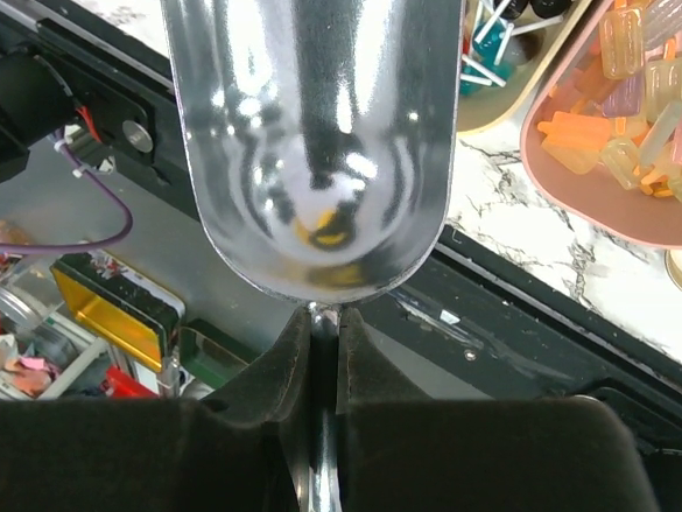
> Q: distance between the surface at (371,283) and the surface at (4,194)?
Approx. 73.1 centimeters
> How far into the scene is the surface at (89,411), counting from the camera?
Approx. 3.4 centimeters
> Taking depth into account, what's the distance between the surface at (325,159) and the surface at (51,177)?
Approx. 56.6 centimeters
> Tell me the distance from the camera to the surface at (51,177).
Approx. 53.9 centimeters
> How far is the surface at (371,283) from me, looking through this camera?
Approx. 10.5 centimeters
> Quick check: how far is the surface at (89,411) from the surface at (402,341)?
Approx. 40.9 centimeters
